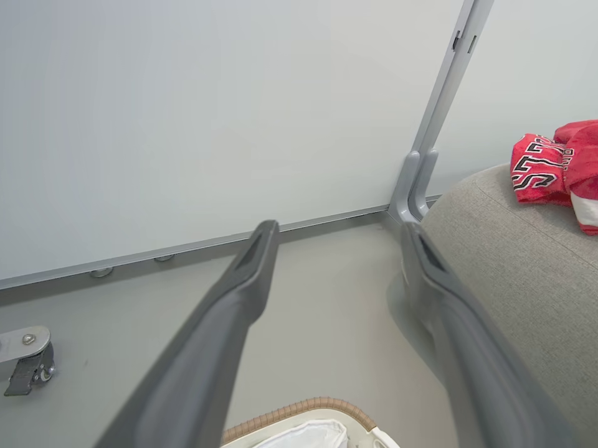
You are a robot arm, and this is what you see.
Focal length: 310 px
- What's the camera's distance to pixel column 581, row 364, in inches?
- approximately 11.9 inches
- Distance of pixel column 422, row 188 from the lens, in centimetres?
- approximately 78.7 centimetres
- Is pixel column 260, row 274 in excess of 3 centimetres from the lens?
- yes
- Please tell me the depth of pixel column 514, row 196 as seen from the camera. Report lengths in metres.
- approximately 0.388 metres
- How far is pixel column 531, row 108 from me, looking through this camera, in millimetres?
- approximately 796 millimetres
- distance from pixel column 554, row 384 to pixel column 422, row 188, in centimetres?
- approximately 54.4 centimetres
